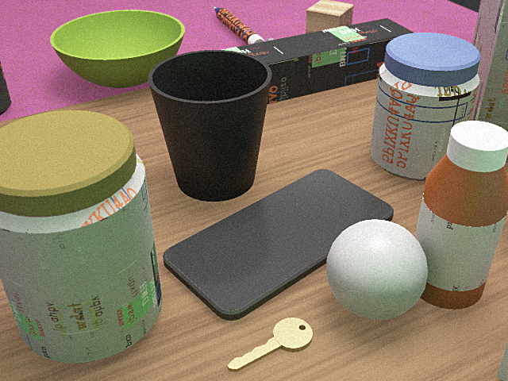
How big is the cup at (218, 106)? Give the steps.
Actual span ≈ 11.1 cm
Endpoints: (202, 50), (243, 193)
Span in the image = √((243 − 202)² + (193 − 50)²) = 149 px
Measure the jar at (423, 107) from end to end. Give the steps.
Actual span ≈ 11.1 cm
Endpoints: (412, 180), (436, 33)
Span in the image = √((436 − 412)² + (180 − 33)²) = 149 px
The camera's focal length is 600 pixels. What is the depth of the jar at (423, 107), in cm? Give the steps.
Depth = focal length × actual span ÷ span in the image = 600 × 11.1 ÷ 149 = 44.7 cm
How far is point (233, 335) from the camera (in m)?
0.342
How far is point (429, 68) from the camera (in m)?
0.407
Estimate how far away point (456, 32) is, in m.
0.708
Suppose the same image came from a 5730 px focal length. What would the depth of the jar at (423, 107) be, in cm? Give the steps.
Depth = focal length × actual span ÷ span in the image = 5730 × 11.1 ÷ 149 = 426.9 cm
